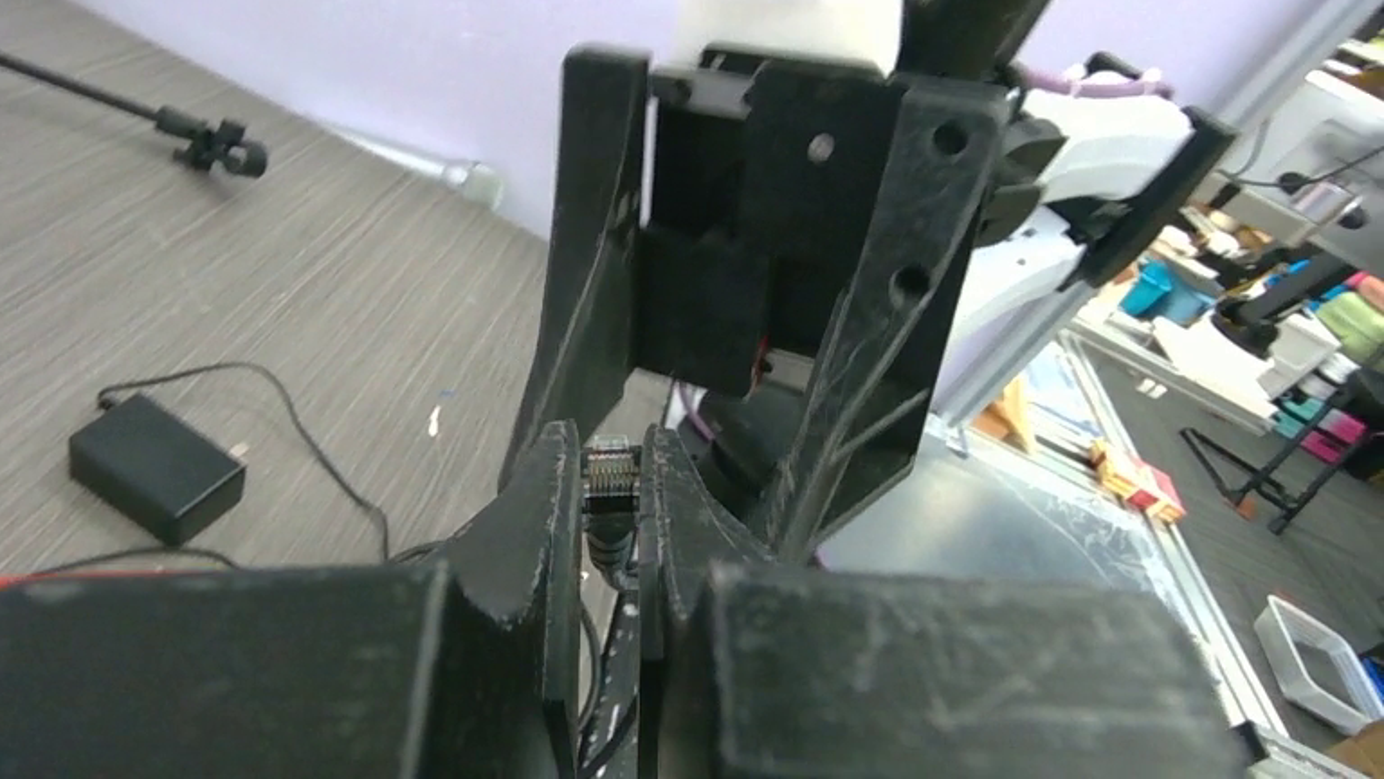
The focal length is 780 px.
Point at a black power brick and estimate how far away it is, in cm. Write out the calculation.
Location: (166, 476)
Opposite edges: (90, 422), (219, 515)
Size in pixels = √((219 − 90)² + (515 − 422)²) = 159 px
True size ≈ 7.7 cm
Depth = focal length × true size ÷ size in pixels = 780 × 7.7 ÷ 159 = 37.8 cm
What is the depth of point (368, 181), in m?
0.701
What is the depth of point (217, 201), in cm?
59.5
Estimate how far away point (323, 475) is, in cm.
45.6
